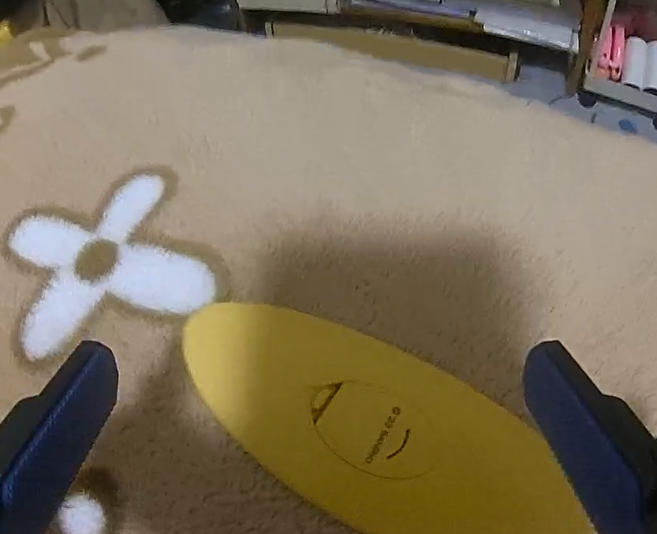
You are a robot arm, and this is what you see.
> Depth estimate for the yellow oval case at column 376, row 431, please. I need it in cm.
around 13.6 cm
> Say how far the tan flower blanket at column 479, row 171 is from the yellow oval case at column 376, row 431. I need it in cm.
around 11.6 cm
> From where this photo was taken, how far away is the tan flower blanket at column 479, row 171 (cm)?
around 19.4 cm
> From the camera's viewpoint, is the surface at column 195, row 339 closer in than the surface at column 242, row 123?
yes
